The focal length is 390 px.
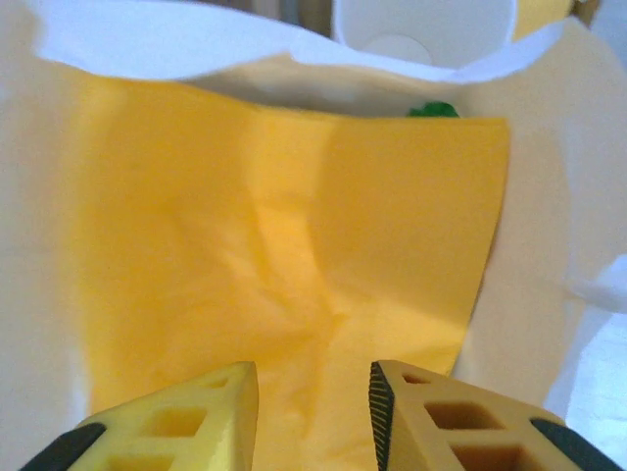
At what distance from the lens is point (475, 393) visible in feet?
0.23

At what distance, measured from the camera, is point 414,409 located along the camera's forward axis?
67 mm

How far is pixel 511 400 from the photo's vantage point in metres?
0.07

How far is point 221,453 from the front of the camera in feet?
0.20

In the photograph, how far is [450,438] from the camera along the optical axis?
0.192 feet

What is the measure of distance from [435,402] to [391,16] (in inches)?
9.86

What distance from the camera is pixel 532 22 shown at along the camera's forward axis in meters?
0.29

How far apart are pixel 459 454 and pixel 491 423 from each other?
11 mm

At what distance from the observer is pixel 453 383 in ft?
0.25

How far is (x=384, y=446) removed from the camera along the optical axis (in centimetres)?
7.9

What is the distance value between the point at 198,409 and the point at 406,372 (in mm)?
43

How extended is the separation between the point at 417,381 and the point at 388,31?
252 mm

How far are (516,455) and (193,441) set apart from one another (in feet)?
0.16

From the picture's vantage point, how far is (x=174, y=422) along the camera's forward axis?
0.07m

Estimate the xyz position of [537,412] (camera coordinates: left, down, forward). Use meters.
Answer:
(-0.039, 0.030, 0.065)

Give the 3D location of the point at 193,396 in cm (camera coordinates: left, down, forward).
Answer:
(2.2, 3.0, 7.2)

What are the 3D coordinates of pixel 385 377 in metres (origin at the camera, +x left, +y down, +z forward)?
(-0.016, 0.029, 0.079)
